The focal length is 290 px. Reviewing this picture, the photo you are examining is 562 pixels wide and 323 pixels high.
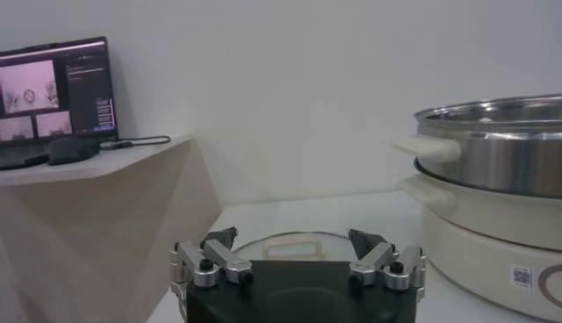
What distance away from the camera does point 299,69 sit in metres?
0.691

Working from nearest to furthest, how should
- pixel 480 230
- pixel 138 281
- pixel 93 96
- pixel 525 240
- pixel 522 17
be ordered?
1. pixel 525 240
2. pixel 480 230
3. pixel 522 17
4. pixel 93 96
5. pixel 138 281

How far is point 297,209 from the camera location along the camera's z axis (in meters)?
0.690

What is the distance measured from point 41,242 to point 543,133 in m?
1.210

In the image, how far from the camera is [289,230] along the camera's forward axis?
23.41 inches

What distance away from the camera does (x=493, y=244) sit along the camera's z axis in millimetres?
322

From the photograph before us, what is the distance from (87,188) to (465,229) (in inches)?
36.30

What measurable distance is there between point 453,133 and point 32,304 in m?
1.307

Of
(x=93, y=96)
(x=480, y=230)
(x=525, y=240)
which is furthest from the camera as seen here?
(x=93, y=96)

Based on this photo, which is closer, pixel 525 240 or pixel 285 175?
pixel 525 240

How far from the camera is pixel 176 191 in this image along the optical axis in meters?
0.802

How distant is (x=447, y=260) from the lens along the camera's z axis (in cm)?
38.4

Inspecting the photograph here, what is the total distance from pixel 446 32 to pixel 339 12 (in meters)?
0.243

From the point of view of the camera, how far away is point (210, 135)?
0.754 meters

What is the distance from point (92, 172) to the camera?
431 millimetres

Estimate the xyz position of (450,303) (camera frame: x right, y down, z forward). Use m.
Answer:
(0.209, 0.175, 0.357)

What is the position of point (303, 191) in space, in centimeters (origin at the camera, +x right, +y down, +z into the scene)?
(5.5, 7.6, 75.6)

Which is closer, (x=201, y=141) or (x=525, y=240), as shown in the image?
(x=525, y=240)

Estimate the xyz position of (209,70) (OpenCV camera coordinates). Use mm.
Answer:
(-182, -229, 717)

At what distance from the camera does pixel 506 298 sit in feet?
1.060

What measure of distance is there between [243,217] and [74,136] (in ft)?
1.583

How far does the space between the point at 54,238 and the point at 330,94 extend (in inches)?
36.75

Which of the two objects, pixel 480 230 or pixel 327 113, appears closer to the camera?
pixel 480 230
